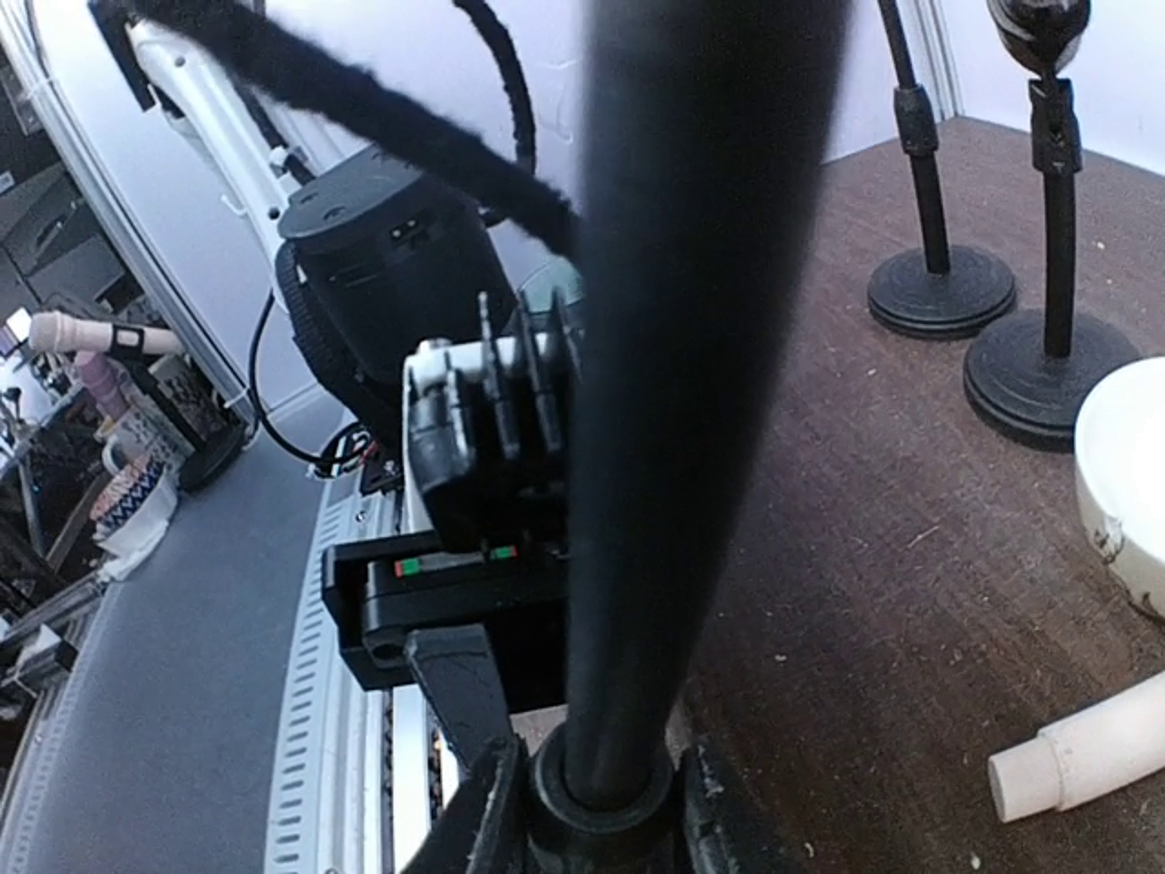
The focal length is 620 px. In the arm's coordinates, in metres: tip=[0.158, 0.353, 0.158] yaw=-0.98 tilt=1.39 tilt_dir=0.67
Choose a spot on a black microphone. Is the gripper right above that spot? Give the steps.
Black microphone: at (1042, 31)
Going straight down, the gripper lands: below the image
Offset right in the image ≈ 0.206 m
Offset up in the image ≈ 0.170 m
Image right, in the arm's axes = (cos(yaw), sin(yaw)) = (cos(-0.98), sin(-0.98)) = (0.557, -0.830)
Image up, in the arm's axes = (-sin(yaw), cos(yaw)) = (0.830, 0.557)
Move = offset right * image right + offset up * image up = 0.206 * (0.557, -0.830) + 0.170 * (0.830, 0.557) = (0.256, -0.076) m
Target = tip + move = (0.158, 0.353) + (0.256, -0.076) = (0.414, 0.277) m
Distance to move = sqrt(0.256^2 + (-0.076)^2) = 0.267 m
Lined up (within 0.02 m)? 0.267 >= 0.02, so no
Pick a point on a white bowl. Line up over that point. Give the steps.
White bowl: at (1122, 414)
Going straight down, the gripper lands: below the image
Offset right in the image ≈ 0.201 m
Offset up in the image ≈ 0.118 m
Image right, in the arm's axes = (cos(yaw), sin(yaw)) = (cos(-0.98), sin(-0.98)) = (0.557, -0.830)
Image up, in the arm's axes = (-sin(yaw), cos(yaw)) = (0.830, 0.557)
Move = offset right * image right + offset up * image up = 0.201 * (0.557, -0.830) + 0.118 * (0.830, 0.557) = (0.210, -0.101) m
Target = tip + move = (0.158, 0.353) + (0.210, -0.101) = (0.368, 0.252) m
Distance to move = sqrt(0.210^2 + (-0.101)^2) = 0.233 m
Lined up before the move (within 0.02 m)? 0.233 >= 0.02, so no
